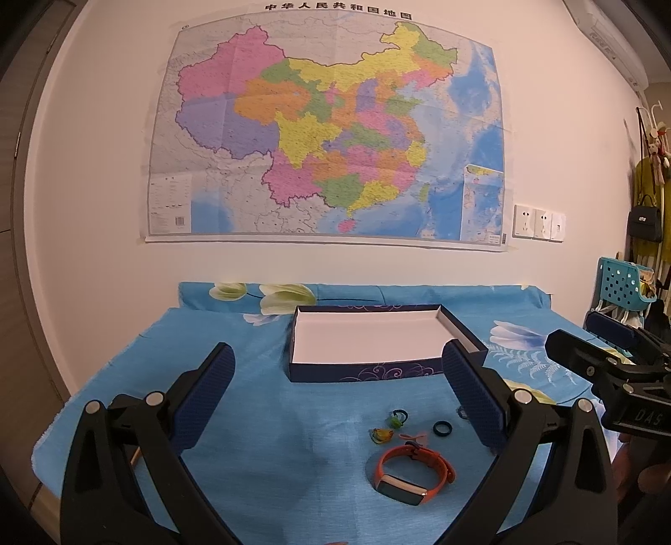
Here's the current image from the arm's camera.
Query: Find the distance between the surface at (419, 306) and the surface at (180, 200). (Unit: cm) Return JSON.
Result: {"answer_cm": 57.7}
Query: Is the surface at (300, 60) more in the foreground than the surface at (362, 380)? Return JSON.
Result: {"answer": false}
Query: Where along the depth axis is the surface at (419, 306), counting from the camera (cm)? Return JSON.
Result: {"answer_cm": 50.3}
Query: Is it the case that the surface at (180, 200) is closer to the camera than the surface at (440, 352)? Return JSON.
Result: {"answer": false}
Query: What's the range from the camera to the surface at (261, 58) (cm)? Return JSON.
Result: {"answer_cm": 42.7}
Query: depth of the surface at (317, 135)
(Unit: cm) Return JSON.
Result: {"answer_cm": 48.9}
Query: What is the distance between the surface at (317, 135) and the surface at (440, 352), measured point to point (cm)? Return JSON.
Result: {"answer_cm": 47.9}
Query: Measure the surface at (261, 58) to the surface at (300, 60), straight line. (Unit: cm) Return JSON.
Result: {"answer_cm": 9.5}
